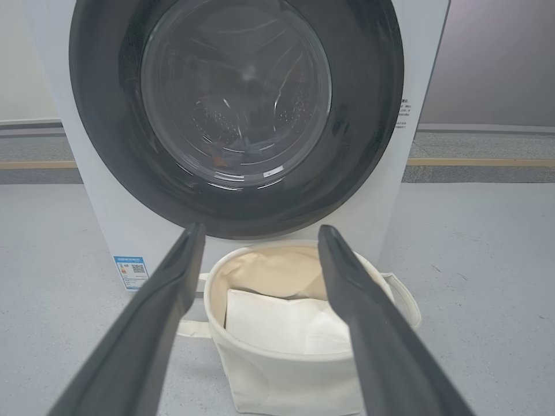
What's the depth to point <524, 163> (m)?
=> 1.139
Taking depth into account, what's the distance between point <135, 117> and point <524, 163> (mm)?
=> 1419
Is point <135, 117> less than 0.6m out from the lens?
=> Yep
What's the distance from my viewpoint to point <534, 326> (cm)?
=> 64.6
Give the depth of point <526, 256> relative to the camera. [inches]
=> 33.0
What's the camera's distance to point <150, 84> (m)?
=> 0.442
